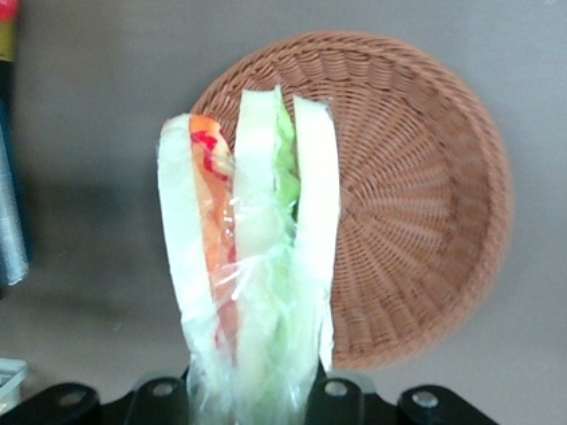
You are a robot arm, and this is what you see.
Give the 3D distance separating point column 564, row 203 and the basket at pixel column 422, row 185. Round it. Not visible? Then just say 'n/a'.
13cm

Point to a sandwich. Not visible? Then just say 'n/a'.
column 248, row 239

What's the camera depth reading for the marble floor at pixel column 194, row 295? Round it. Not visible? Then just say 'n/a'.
n/a

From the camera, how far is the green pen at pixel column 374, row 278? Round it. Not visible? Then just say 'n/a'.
n/a

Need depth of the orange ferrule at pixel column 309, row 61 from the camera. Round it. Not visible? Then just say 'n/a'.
n/a

